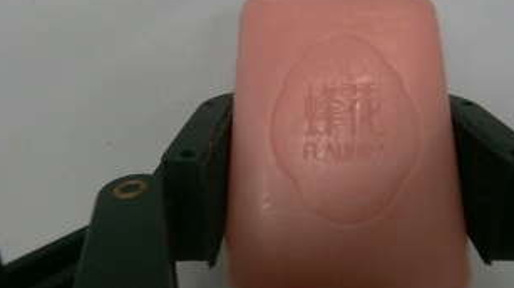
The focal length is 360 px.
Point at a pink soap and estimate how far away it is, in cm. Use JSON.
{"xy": [347, 230], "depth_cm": 6.6}
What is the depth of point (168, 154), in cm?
6.7
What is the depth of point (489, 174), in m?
0.07
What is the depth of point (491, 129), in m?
0.07
